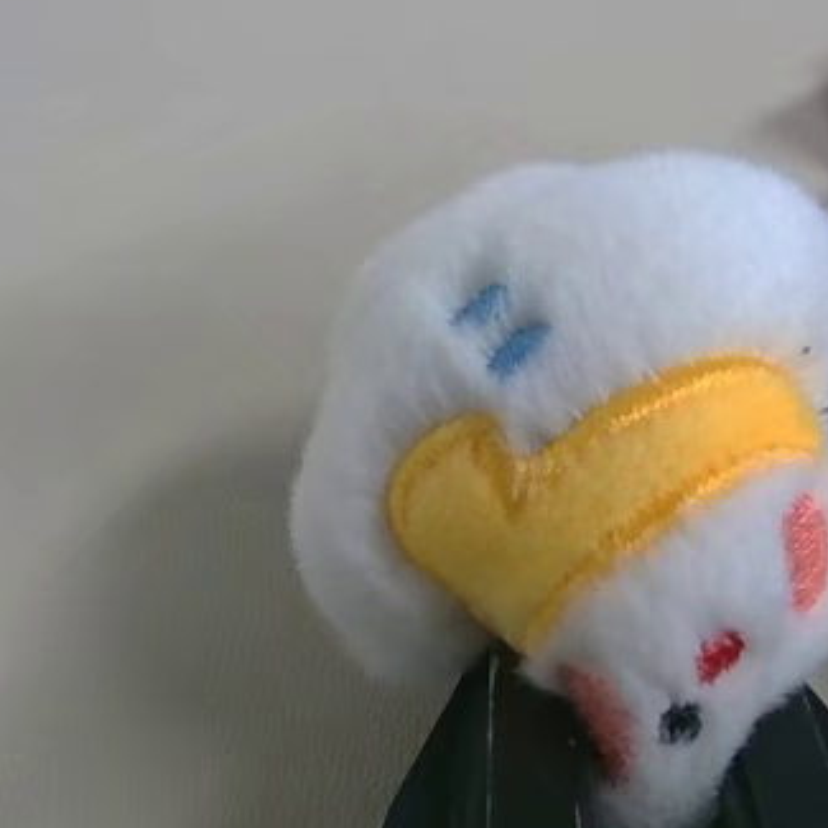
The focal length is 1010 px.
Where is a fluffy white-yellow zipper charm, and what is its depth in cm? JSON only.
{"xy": [592, 513], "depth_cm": 6.7}
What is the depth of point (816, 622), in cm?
6.8
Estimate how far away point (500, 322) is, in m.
0.071
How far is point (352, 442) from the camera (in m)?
0.075
